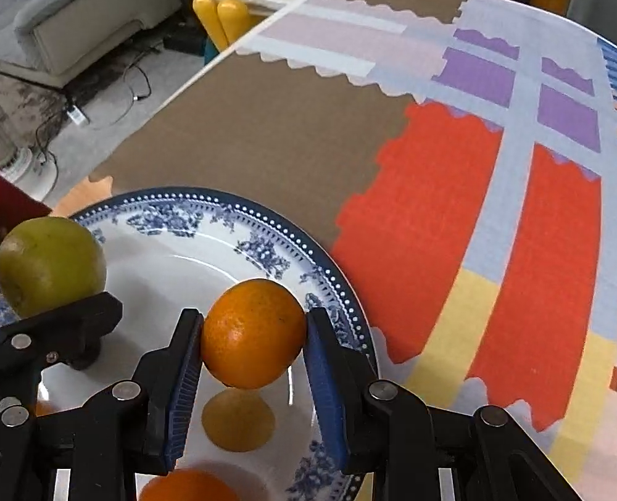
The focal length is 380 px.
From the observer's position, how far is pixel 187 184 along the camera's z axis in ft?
0.728

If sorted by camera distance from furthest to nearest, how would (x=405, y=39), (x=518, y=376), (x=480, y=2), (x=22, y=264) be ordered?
(x=480, y=2) > (x=405, y=39) > (x=518, y=376) > (x=22, y=264)

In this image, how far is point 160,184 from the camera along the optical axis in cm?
22.3

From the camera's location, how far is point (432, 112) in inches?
9.77

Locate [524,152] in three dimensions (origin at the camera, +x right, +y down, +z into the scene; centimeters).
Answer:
(15.2, -6.3, 22.6)

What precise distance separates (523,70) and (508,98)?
0.194 ft

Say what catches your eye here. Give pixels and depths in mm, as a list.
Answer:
- apple [50,266]: 116 mm
- yellowish fruit [239,422]: 132 mm

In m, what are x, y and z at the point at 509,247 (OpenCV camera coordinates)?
(0.112, 0.001, 0.191)

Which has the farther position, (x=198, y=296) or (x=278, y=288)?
(x=198, y=296)

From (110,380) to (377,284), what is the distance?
0.453ft

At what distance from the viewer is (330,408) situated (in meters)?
0.079

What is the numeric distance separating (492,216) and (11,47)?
80.10 inches

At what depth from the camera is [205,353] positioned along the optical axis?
0.106 m

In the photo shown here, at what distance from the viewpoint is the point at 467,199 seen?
0.208m

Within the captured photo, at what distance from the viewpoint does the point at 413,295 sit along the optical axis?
181 mm

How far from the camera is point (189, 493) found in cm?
10.9

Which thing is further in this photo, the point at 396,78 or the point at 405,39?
the point at 405,39

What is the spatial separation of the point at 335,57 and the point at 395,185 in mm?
145
